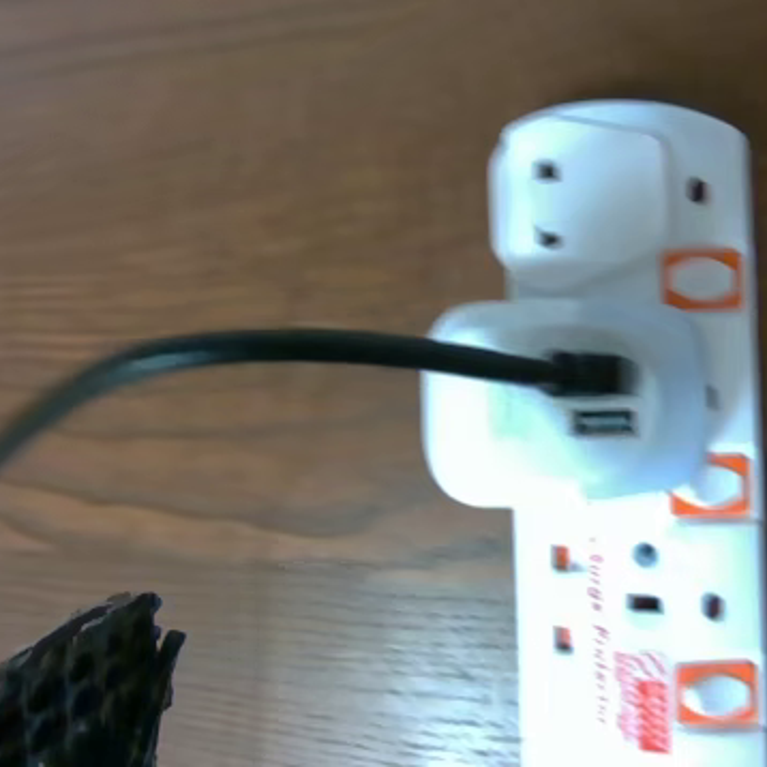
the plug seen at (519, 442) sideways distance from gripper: right 0.9 centimeters
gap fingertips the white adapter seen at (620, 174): 13.4 centimeters
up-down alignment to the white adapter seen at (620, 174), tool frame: up 4.3 centimeters
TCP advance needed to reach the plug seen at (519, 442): 7.0 centimeters
